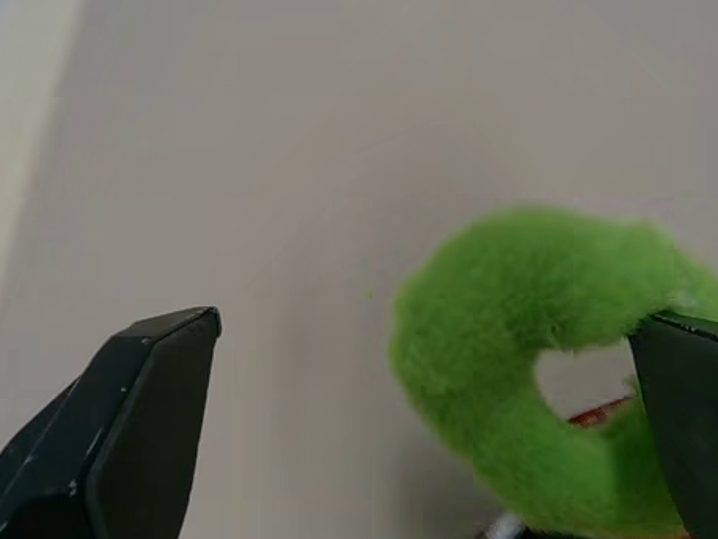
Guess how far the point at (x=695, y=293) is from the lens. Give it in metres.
0.098 metres
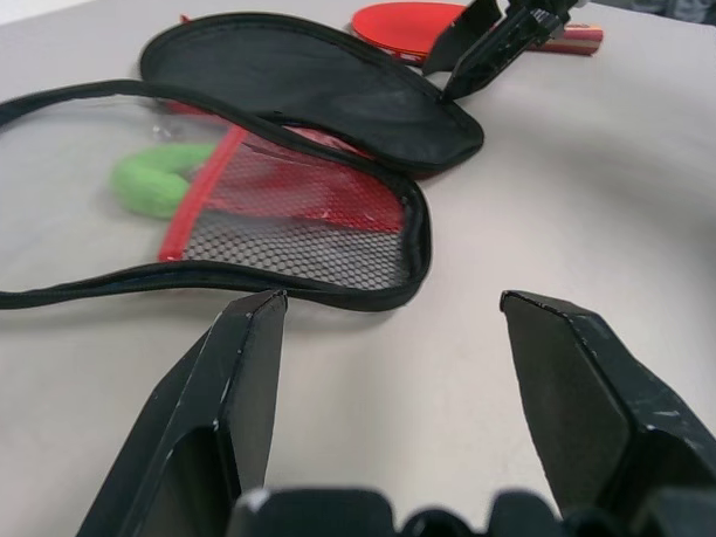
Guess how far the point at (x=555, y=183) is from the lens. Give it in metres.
0.305 metres
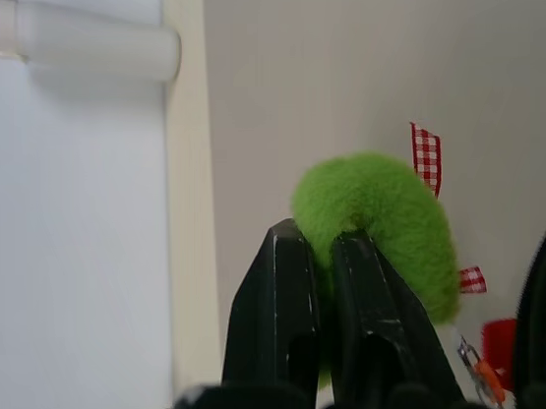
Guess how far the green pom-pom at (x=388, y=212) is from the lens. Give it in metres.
0.091 metres
